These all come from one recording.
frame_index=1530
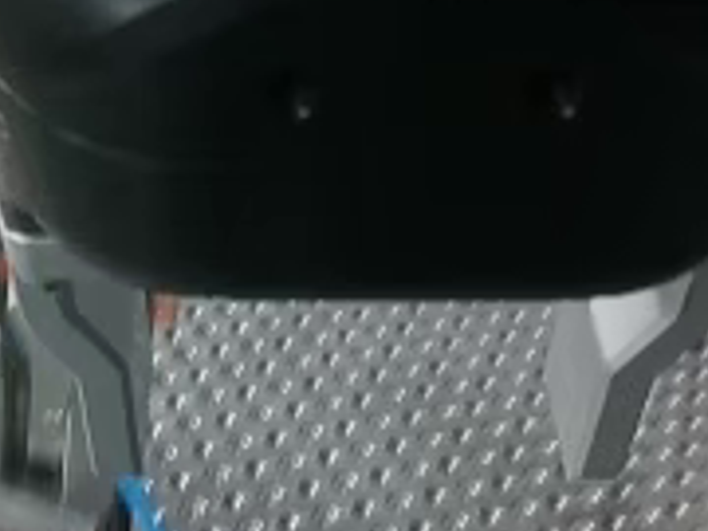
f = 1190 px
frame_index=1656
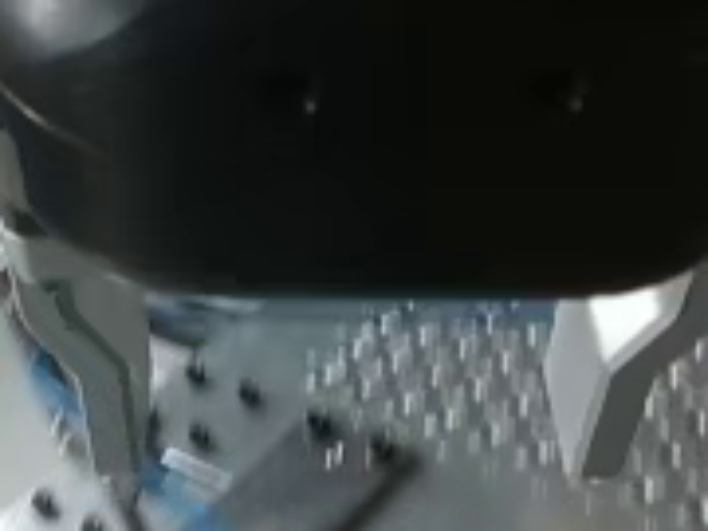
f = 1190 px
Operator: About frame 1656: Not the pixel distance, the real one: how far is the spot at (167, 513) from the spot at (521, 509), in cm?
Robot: around 12.9 cm
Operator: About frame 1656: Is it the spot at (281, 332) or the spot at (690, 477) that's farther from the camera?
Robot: the spot at (281, 332)
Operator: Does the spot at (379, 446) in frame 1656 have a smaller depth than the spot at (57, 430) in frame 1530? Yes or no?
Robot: no
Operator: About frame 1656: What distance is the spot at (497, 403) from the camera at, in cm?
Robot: around 46.0 cm
